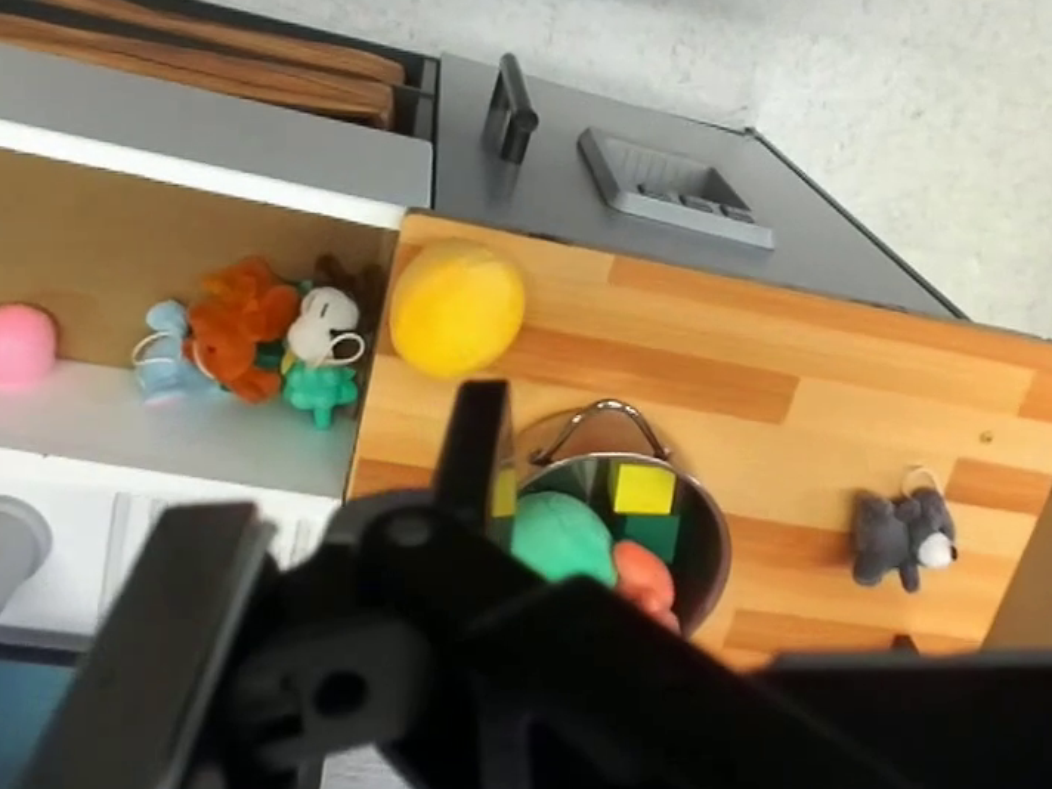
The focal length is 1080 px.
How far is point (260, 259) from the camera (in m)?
0.61
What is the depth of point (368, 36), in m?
1.01
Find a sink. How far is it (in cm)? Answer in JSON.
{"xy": [71, 238], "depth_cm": 59.2}
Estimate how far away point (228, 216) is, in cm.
59.6
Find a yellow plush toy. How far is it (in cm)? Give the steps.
Location: (457, 308)
Endpoints: (444, 378), (471, 242)
Apparent size = sqrt((471 - 444)^2 + (378 - 242)^2) = 139 px
Real size ≈ 6.8 cm
Depth = focal length * real size / apparent size = 1080 * 6.8 / 139 = 52.8 cm
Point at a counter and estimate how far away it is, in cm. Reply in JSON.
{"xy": [702, 339], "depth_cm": 56.3}
